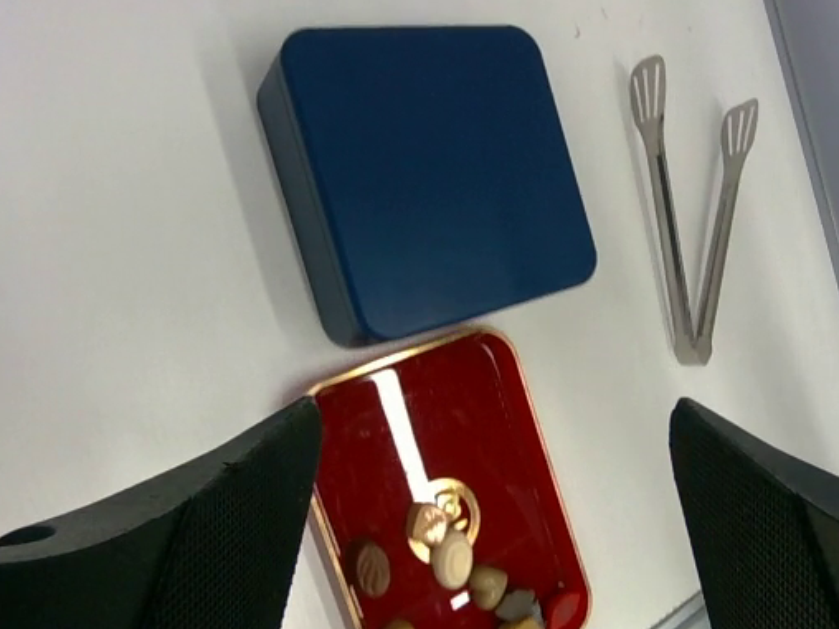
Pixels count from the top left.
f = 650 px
Q1. Is the gripper to the left of the blue box at [417, 141] in the image?
A1. no

Q2. Give the horizontal offset in the image from the fingertips to the red tray at [435, 420]. Answer in centimeters.
A2. left 4.6

Q3. Tell me the distance from the viewpoint to the red tray at [435, 420]. Answer in centimeters.
A3. 44.7

Q4. What's the approach-axis offset to the blue box at [417, 141] from the fingertips in centimeters?
A4. 25.8

